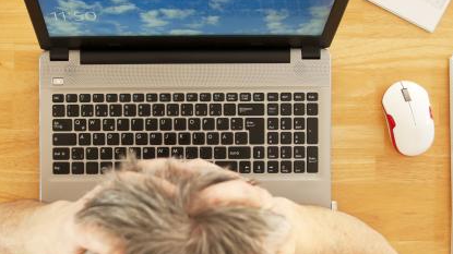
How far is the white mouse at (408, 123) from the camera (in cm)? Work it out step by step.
Endpoints: (400, 80), (419, 155)
Real size ≈ 11.4 cm
Apparent size = √((419 - 400)² + (155 - 80)²) = 77 px
Focal length ≈ 640 px
Depth = focal length · real size / apparent size = 640 · 11.4 / 77 = 94.8 cm
